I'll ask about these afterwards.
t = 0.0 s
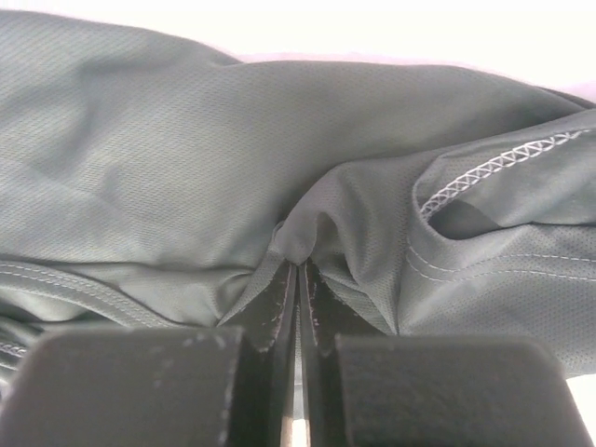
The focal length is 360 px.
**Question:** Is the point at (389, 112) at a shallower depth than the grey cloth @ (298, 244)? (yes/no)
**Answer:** yes

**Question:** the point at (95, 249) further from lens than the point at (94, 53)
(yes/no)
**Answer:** yes

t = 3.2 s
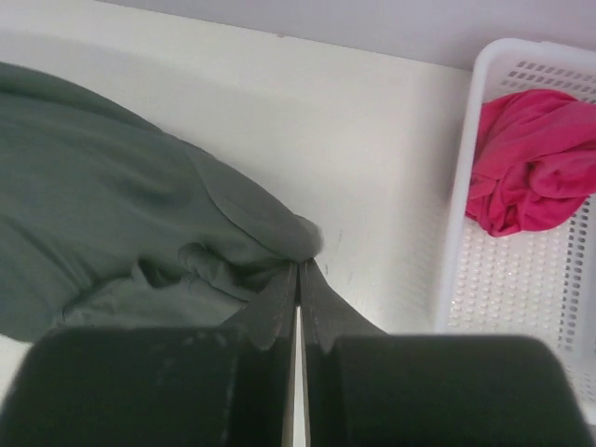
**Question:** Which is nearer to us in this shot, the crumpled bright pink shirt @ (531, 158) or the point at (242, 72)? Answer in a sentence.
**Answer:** Of the crumpled bright pink shirt @ (531, 158) and the point at (242, 72), the camera is closer to the crumpled bright pink shirt @ (531, 158).

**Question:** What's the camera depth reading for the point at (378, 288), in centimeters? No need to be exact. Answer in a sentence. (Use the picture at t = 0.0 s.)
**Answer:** Measured from the camera, the point at (378, 288) is 14 cm away.

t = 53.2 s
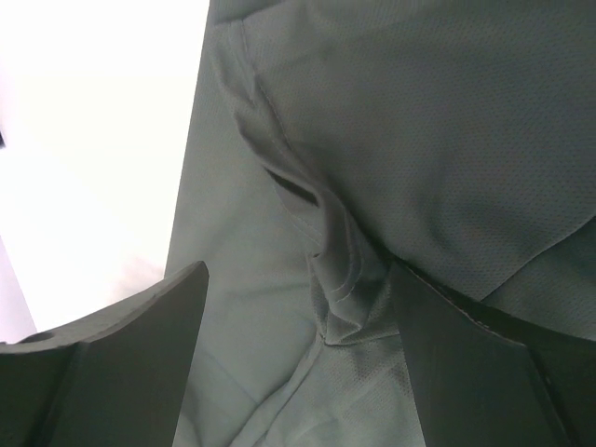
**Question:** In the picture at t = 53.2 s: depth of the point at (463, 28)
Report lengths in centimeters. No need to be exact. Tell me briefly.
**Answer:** The depth of the point at (463, 28) is 12 cm.

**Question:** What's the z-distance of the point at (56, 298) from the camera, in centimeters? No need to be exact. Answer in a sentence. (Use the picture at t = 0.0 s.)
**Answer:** The estimated depth of the point at (56, 298) from the camera is 15 cm.

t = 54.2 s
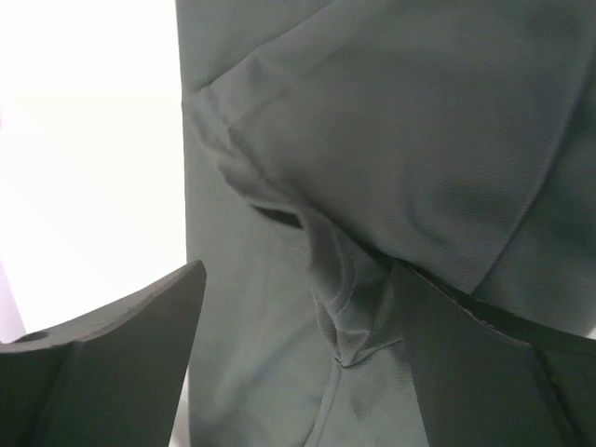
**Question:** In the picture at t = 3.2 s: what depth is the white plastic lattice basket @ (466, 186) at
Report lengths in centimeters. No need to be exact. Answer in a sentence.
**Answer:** From where the picture was taken, the white plastic lattice basket @ (466, 186) is about 35 cm away.

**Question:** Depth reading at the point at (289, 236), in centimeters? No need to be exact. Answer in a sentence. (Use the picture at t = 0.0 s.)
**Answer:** The camera sees the point at (289, 236) at a depth of 14 cm.

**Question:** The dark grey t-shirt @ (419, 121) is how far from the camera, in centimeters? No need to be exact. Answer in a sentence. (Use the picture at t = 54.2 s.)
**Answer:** The estimated depth of the dark grey t-shirt @ (419, 121) from the camera is 13 cm.

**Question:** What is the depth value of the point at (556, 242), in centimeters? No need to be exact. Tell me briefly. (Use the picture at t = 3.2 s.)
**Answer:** The depth of the point at (556, 242) is 45 cm.

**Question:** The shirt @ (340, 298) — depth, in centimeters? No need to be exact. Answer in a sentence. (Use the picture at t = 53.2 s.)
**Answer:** The estimated depth of the shirt @ (340, 298) from the camera is 16 cm.

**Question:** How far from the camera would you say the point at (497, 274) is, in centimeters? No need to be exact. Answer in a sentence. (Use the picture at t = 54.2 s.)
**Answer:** The z-distance from the camera to the point at (497, 274) is 13 cm.

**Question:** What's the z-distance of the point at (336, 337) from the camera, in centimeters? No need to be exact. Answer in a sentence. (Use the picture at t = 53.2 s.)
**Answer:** Relative to the camera, the point at (336, 337) sits at a depth of 17 cm.

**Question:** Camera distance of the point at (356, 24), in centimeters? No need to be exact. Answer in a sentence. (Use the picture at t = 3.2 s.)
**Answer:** The estimated depth of the point at (356, 24) from the camera is 43 cm.

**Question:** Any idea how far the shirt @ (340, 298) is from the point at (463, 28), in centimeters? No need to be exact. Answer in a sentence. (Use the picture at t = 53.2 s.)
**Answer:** The straight-line distance between the shirt @ (340, 298) and the point at (463, 28) is 11 cm.

